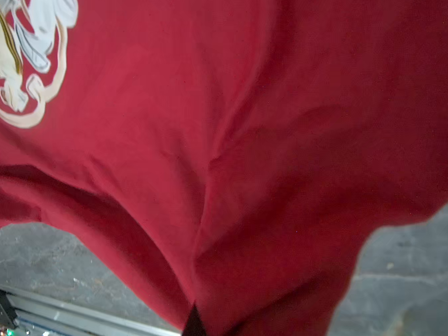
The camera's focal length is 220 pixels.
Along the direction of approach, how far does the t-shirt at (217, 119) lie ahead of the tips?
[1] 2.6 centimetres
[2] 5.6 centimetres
2
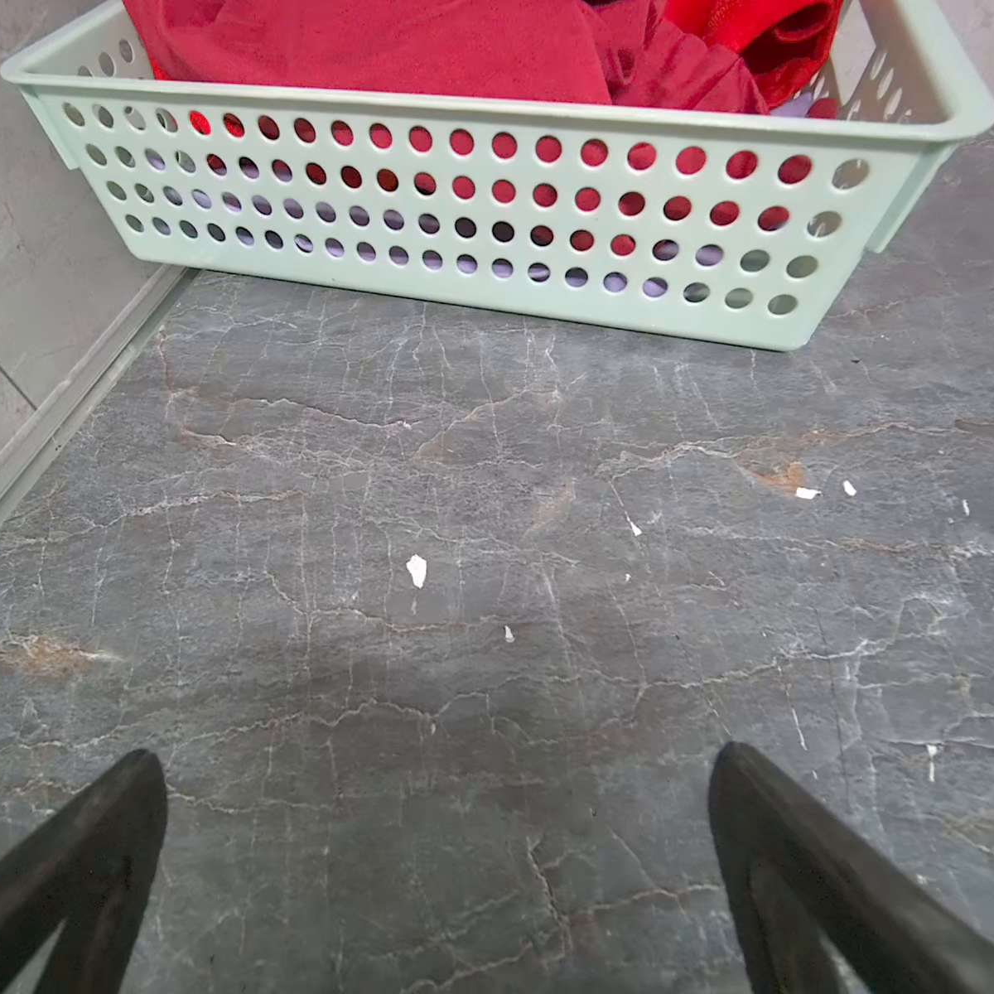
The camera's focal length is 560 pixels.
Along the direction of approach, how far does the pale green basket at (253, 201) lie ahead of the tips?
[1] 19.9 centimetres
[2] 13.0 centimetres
1
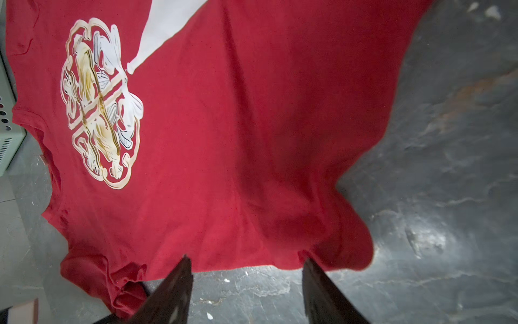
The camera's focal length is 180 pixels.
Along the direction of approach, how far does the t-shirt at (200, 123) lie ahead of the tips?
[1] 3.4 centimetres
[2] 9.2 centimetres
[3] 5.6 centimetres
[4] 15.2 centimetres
2
